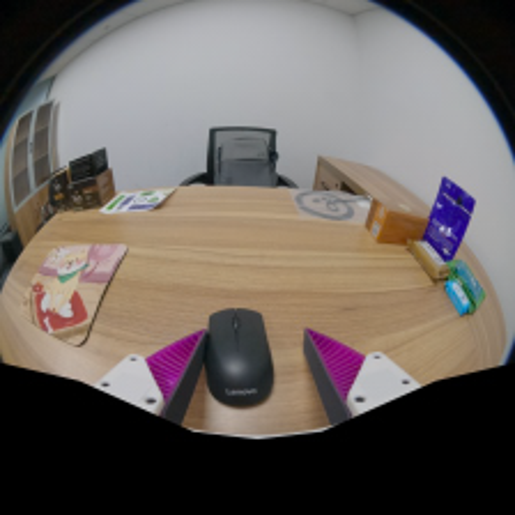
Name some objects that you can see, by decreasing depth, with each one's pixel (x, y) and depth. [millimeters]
1. black office chair: [235, 155], 1010 mm
2. white printed paper: [139, 201], 456 mm
3. orange cardboard box: [387, 224], 342 mm
4. black computer mouse: [237, 355], 141 mm

